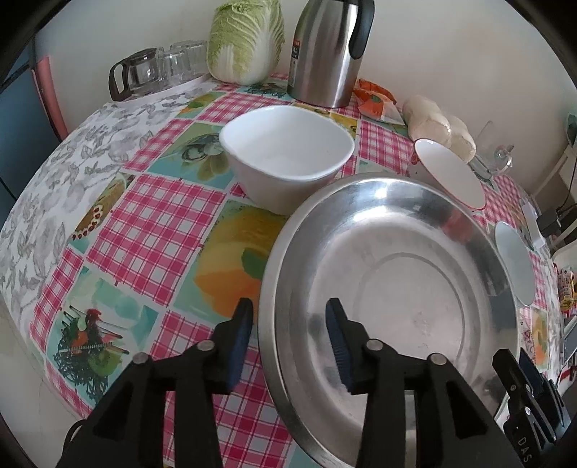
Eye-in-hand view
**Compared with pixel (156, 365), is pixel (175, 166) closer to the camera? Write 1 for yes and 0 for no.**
0

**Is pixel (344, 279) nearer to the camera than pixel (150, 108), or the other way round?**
pixel (344, 279)

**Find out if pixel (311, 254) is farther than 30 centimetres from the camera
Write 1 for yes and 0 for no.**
0

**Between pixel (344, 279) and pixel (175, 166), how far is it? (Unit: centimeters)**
22.4

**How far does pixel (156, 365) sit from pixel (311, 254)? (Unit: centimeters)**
11.0

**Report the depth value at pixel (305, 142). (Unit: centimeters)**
21.7

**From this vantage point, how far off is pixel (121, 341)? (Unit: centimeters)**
13.1

